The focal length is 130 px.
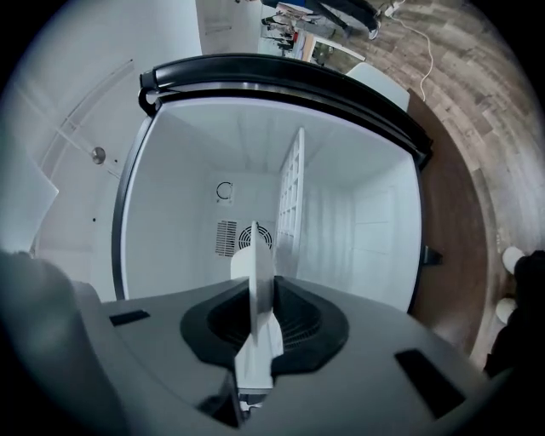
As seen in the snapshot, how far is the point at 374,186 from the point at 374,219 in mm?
75

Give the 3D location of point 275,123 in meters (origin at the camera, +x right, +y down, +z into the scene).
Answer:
(0.005, -0.127, 0.154)

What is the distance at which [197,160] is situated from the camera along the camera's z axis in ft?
0.732

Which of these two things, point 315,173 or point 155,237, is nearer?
point 155,237

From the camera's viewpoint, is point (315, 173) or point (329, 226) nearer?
point (315, 173)

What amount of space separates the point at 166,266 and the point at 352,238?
412mm

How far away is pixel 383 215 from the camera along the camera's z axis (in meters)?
0.218

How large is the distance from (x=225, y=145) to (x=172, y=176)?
105 mm

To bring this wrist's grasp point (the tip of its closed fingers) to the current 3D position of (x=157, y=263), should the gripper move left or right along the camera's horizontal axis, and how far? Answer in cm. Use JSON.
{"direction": "left", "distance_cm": 15.9}

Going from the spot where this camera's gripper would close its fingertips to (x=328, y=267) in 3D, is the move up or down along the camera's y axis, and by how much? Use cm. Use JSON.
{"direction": "down", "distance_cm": 9.1}

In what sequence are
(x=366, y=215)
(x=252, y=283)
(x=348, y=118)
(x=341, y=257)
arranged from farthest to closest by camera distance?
(x=341, y=257) > (x=366, y=215) > (x=348, y=118) > (x=252, y=283)

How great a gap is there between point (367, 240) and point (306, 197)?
18.7cm

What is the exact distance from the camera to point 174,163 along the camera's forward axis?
0.165 meters

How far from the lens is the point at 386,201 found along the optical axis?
21.4cm

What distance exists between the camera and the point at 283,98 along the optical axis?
4.94 inches

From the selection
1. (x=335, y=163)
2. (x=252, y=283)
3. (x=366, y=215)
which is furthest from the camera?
(x=366, y=215)

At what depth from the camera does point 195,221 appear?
255 mm

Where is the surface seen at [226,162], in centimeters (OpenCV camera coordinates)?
(-10.3, -12.3, 27.0)

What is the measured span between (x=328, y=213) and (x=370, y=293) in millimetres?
226

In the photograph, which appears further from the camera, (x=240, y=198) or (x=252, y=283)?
(x=240, y=198)

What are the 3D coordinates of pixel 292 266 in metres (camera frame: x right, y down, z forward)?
(0.025, 0.061, 0.147)

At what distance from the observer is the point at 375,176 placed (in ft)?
0.791

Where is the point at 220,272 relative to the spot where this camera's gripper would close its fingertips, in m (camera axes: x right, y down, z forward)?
(-0.124, 0.089, 0.194)

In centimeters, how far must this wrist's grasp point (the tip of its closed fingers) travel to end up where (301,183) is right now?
10.9

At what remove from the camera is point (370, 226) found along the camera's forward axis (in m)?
0.251

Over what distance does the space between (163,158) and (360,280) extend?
1.469ft

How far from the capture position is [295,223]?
0.144m
